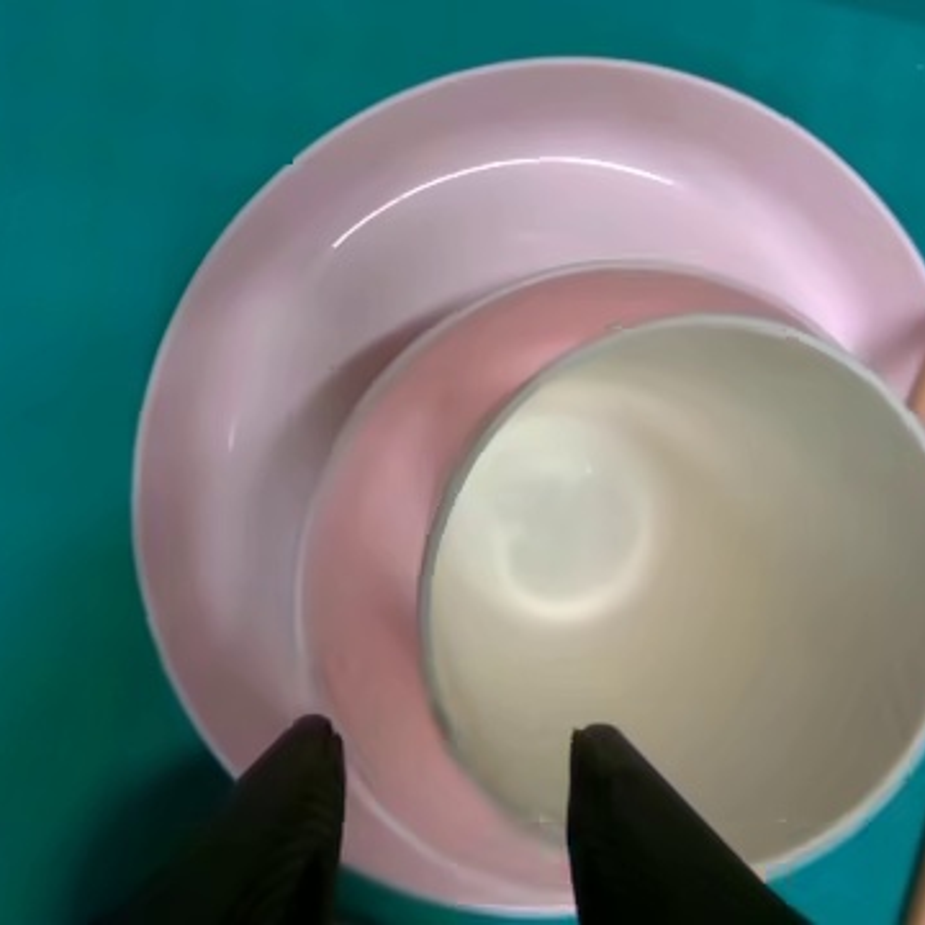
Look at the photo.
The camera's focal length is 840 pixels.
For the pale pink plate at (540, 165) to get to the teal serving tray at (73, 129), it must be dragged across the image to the left.
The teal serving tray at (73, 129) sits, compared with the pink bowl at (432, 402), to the left in the photo.
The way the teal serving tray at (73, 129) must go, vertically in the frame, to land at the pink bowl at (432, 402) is down.
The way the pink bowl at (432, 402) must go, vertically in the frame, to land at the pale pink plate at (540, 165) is up.
